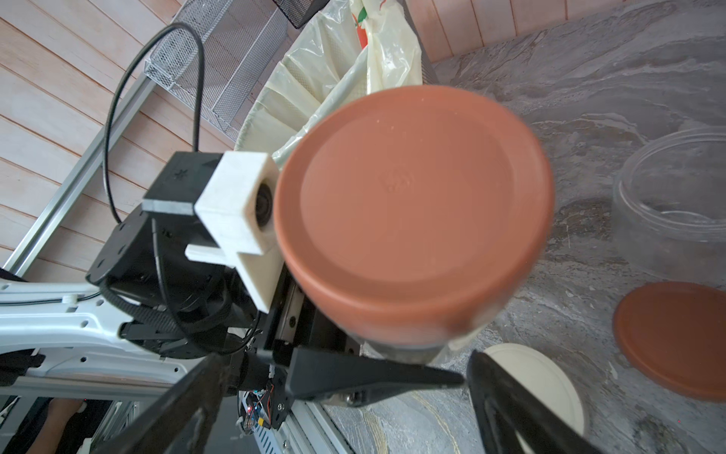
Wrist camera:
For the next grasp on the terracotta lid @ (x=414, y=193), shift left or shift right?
Right
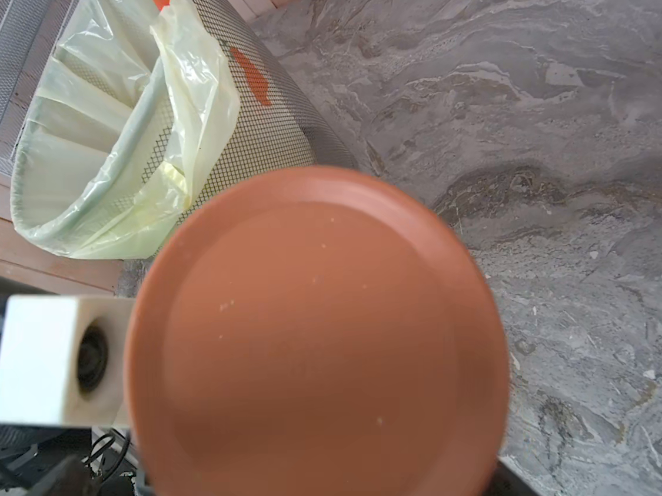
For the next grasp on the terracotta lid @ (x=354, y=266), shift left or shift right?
Right
